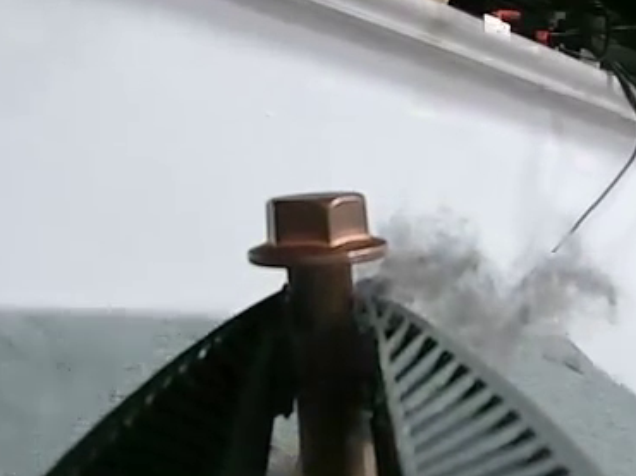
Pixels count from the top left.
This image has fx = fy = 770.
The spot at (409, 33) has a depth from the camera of 53.1 centimeters.
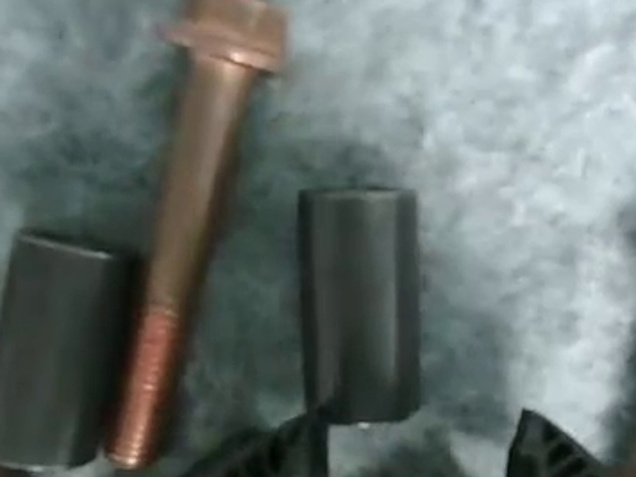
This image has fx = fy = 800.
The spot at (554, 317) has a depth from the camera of 12.0 centimeters.
